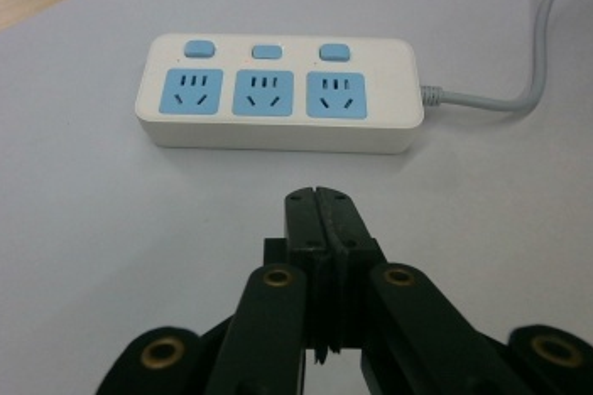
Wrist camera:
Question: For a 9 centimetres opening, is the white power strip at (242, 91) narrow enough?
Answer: yes

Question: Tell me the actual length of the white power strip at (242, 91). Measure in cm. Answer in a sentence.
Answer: In the real world, the longest dimension of the white power strip at (242, 91) is about 16.7 centimetres.

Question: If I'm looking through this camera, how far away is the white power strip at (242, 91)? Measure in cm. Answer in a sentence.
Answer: The estimated depth of the white power strip at (242, 91) from the camera is 21.7 centimetres.

